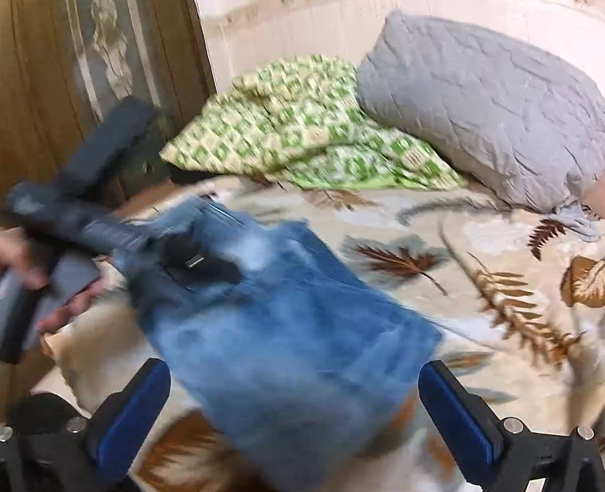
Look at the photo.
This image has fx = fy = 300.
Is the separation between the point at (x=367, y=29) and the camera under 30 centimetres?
no

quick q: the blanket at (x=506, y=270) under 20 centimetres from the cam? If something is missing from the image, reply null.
no

